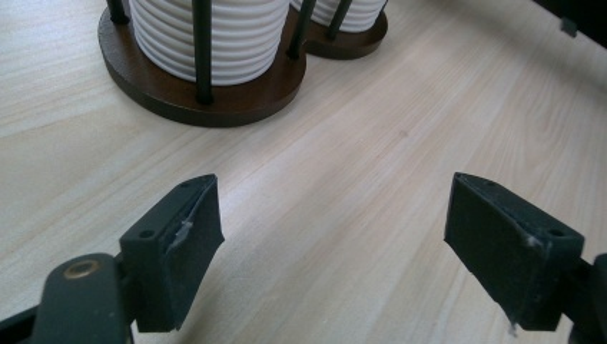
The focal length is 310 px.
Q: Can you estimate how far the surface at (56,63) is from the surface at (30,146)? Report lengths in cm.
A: 4.8 cm.
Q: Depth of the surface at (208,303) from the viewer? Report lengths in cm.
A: 11.1 cm.
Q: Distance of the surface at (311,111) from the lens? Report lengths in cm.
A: 17.9 cm.
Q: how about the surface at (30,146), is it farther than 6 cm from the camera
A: Yes.
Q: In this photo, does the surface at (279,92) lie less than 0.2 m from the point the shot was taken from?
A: Yes.
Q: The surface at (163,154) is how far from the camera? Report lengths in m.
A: 0.137 m.
